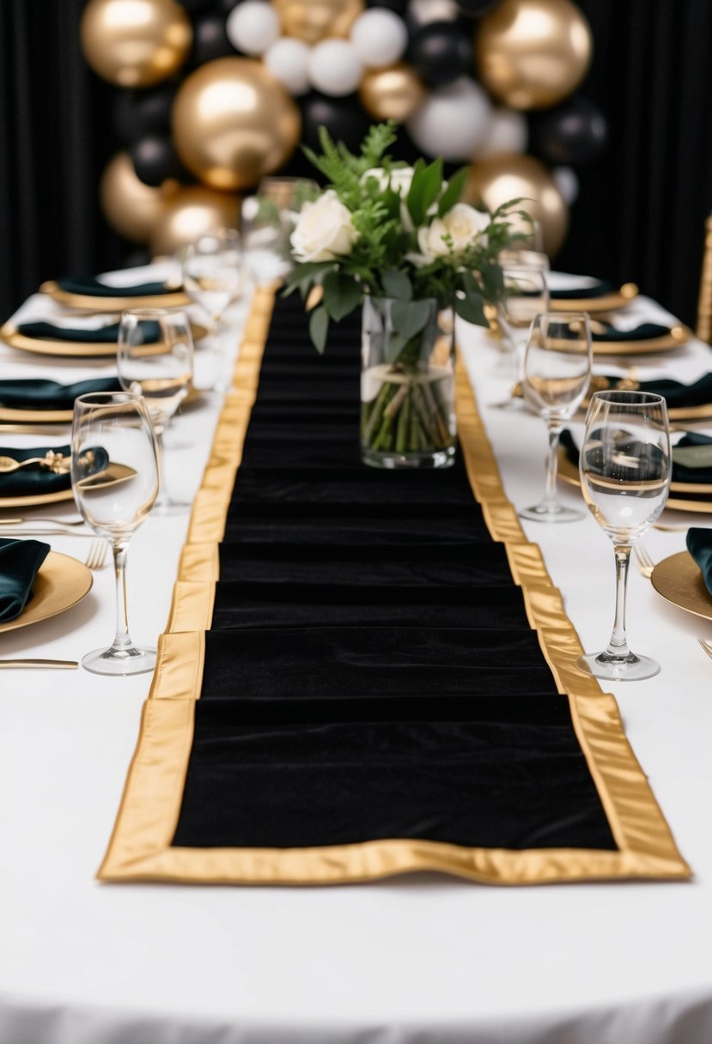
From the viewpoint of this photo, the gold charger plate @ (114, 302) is 3.3 m away.
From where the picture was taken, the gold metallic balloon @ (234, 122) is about 4.9 m away.
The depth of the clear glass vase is 2.4 m.
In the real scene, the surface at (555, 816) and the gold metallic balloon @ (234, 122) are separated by 3.5 m, point to point.
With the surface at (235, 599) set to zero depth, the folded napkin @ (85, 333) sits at 0.9 m.
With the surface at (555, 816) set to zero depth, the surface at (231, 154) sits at 3.3 m.
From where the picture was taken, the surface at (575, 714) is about 1.8 m away.
